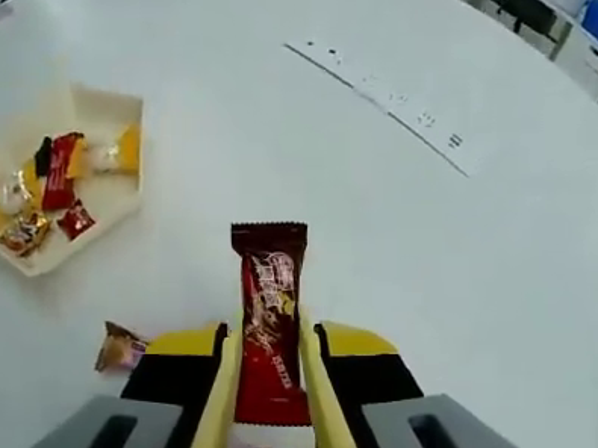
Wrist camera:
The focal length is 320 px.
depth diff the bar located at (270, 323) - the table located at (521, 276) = -128 mm
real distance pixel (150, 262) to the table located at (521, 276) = 336 mm
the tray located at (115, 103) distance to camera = 272 mm
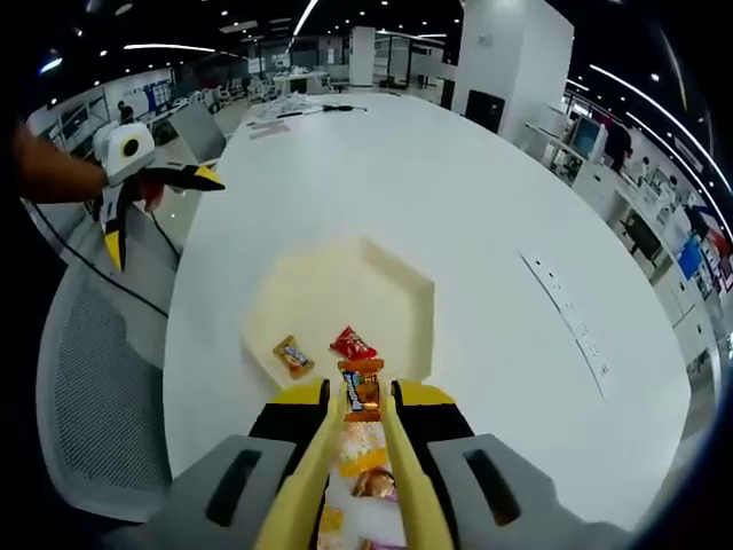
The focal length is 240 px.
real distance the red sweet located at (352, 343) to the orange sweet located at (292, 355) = 64 mm
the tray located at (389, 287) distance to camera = 304 mm
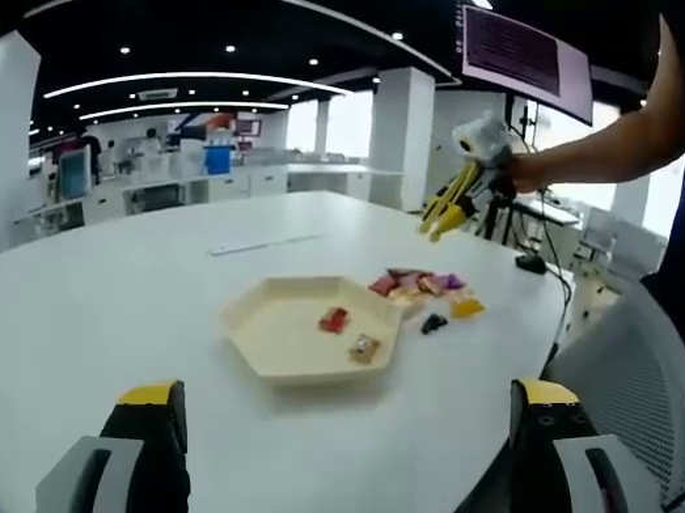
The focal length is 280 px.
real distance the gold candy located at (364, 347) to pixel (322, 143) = 5837 mm
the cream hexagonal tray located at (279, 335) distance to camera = 317 mm
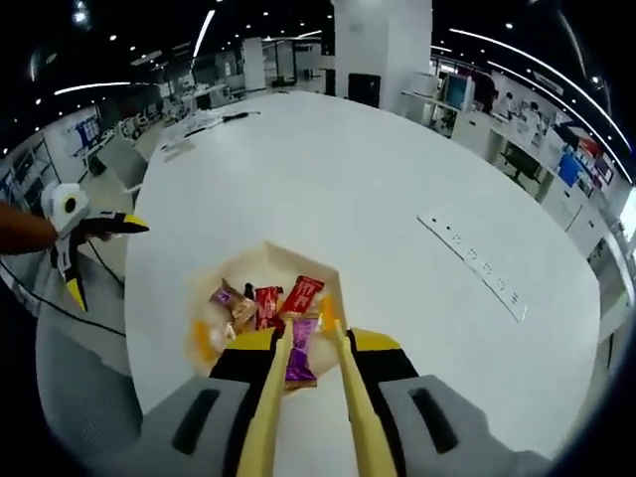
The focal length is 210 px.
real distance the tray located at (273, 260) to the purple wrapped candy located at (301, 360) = 157 mm
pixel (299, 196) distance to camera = 429 mm
